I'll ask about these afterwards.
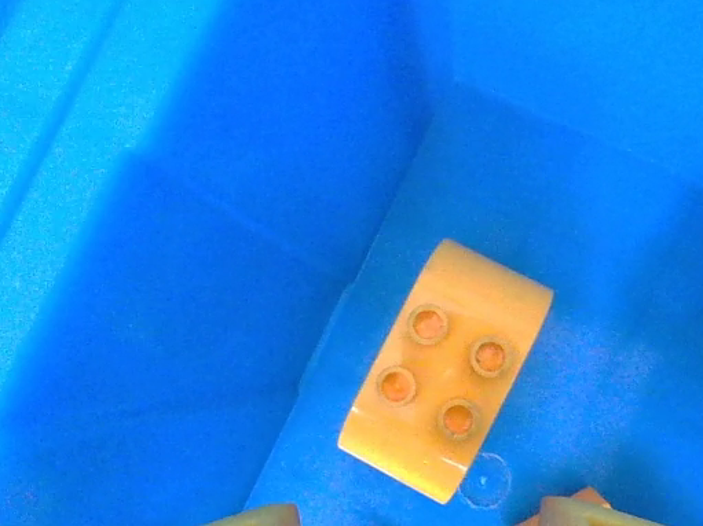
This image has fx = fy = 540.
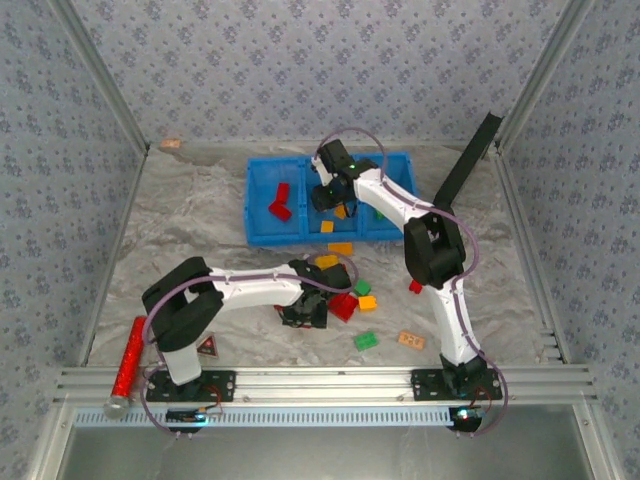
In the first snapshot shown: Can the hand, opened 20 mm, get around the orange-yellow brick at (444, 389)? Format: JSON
{"value": false}
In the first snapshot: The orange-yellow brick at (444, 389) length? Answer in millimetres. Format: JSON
{"value_mm": 59}
